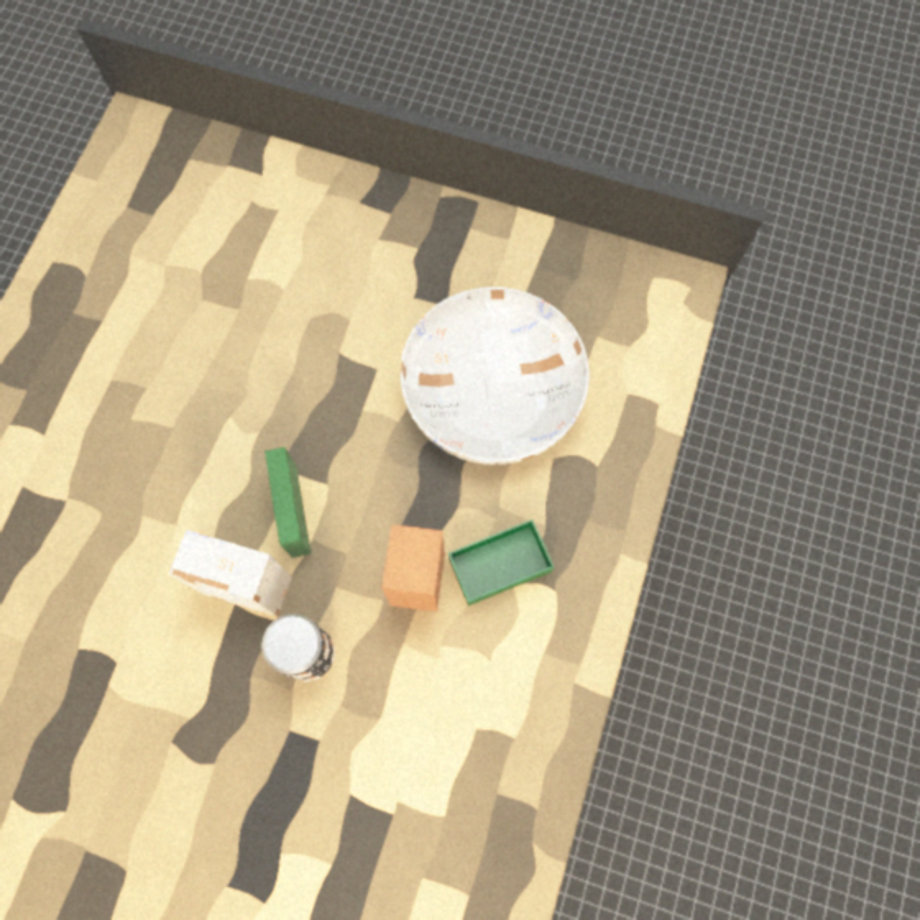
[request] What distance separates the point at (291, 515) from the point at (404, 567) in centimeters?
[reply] 16.7
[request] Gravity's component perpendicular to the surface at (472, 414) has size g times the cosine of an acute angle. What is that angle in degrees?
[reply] 0
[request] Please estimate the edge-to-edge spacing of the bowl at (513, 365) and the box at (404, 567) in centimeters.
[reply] 11.5
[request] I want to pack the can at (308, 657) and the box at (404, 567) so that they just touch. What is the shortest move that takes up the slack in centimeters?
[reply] 8.3
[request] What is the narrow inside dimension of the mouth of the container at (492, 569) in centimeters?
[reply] 6.2
